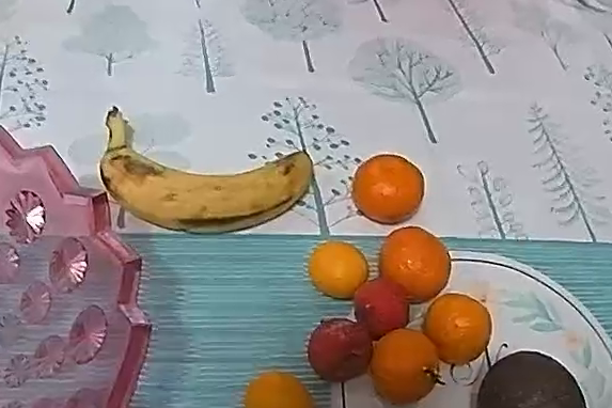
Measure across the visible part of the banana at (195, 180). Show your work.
Actual size ≈ 12.5 cm
Opposite edges: (101, 159), (294, 203)
Size in the image = √((294 − 101)² + (203 − 159)²) = 198 px
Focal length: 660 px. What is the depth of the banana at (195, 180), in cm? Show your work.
Distance = focal length × actual size / size in the image = 660 × 12.5 / 198 = 41.7 cm
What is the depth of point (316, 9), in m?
0.55
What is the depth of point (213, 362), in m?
0.36
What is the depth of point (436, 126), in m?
0.48
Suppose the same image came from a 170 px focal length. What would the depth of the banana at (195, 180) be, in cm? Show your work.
Distance = focal length × actual size / size in the image = 170 × 12.5 / 198 = 10.7 cm
